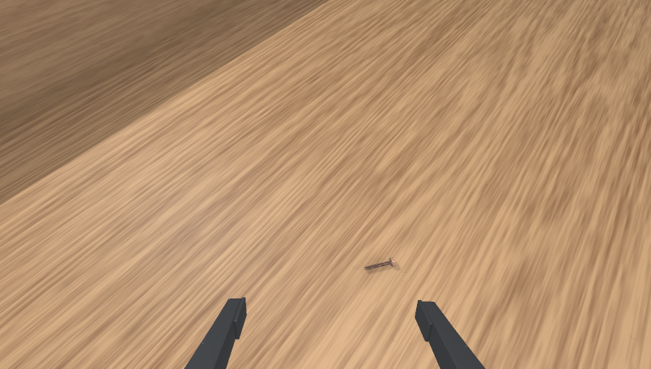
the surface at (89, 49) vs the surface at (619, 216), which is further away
the surface at (89, 49)
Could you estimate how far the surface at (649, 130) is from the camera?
~26.8cm
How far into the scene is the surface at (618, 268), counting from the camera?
~19.8cm
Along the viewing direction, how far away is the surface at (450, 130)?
~28.5cm
